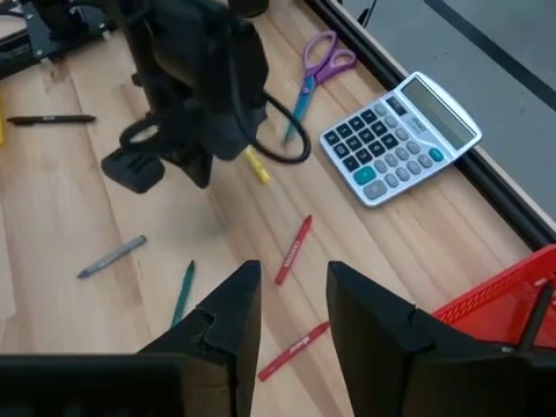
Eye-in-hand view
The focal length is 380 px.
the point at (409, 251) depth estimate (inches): 15.8
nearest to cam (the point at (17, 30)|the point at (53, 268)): point at (53, 268)
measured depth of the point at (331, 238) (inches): 16.4
